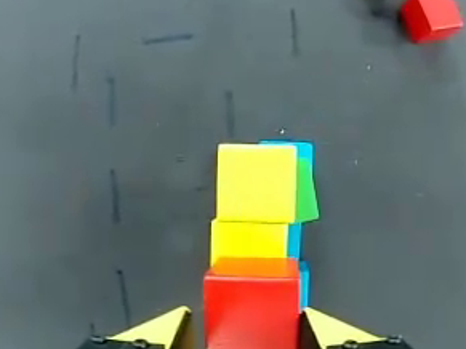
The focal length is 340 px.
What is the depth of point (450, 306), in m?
0.212
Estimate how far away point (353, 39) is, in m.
0.212
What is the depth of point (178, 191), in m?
0.221
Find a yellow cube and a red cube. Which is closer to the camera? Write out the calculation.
Yellow cube: pixel (255, 189), depth ≈ 13.0 cm
Red cube: pixel (252, 293), depth ≈ 9.9 cm
Compare the depths: 9.9 < 13.0
Answer: red cube
